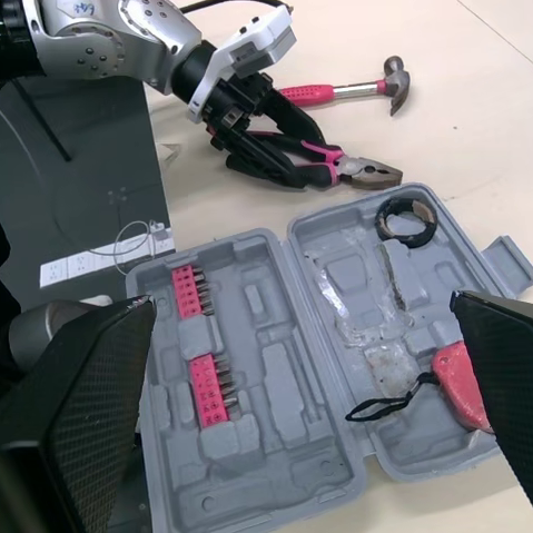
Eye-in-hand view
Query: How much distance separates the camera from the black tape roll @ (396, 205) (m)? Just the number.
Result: 0.343
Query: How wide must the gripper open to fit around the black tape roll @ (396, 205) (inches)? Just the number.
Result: 1.7
